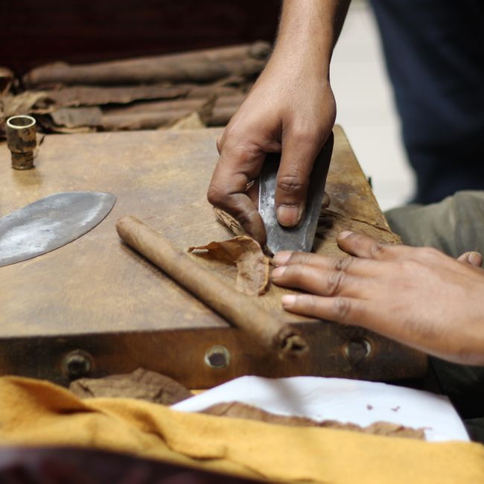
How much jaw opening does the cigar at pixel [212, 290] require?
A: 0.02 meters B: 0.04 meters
A: 0.02 meters
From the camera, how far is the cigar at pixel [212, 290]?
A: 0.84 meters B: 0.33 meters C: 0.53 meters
A: 0.84 meters
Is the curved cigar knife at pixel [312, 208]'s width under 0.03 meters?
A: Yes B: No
B: No
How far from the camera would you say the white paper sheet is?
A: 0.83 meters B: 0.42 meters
A: 0.83 meters
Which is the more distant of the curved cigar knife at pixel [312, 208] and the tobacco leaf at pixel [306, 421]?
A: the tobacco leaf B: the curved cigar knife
B: the curved cigar knife
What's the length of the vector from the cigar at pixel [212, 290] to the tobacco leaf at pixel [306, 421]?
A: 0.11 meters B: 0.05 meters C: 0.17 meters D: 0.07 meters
A: 0.11 meters
